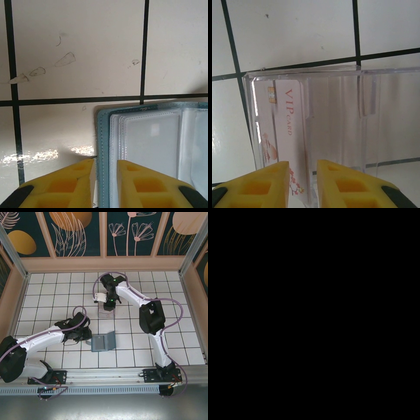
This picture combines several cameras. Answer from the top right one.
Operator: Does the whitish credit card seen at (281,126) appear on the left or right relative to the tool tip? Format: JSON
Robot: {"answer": "left"}
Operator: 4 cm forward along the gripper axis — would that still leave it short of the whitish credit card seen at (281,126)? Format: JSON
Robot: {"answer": false}
